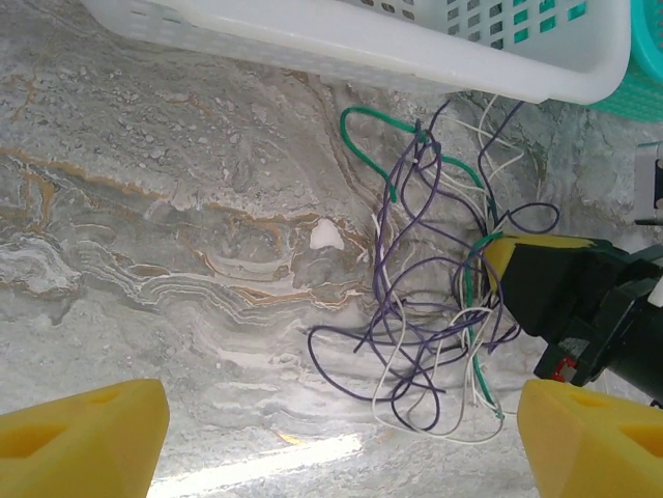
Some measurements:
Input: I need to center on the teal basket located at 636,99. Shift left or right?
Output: Right.
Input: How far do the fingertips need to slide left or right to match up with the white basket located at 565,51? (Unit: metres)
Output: Right by 0.111 m.
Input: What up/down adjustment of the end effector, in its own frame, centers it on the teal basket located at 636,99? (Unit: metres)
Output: Up by 0.045 m.
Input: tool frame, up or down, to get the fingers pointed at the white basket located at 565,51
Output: Up.
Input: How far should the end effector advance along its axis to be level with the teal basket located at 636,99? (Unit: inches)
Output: Around 9.2 in.
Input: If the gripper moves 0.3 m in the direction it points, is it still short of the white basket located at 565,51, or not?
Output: No.
